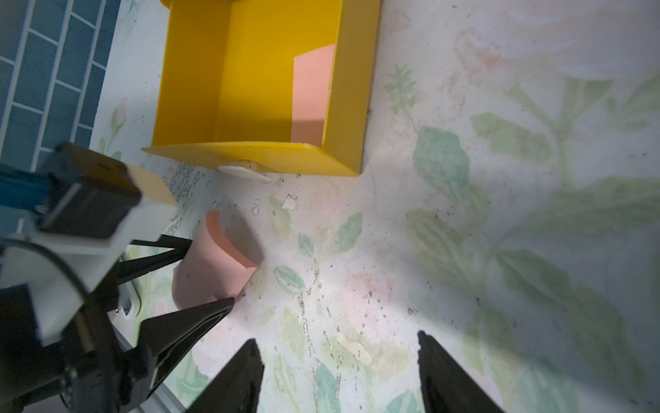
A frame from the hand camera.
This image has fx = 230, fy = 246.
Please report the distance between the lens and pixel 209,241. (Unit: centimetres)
21.2 centimetres

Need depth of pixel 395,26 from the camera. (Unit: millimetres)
178 millimetres

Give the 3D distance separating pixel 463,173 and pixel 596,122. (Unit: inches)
2.5 inches

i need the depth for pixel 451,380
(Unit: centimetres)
6.9 centimetres

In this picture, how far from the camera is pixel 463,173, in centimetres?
14.7 centimetres

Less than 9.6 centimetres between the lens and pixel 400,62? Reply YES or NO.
NO

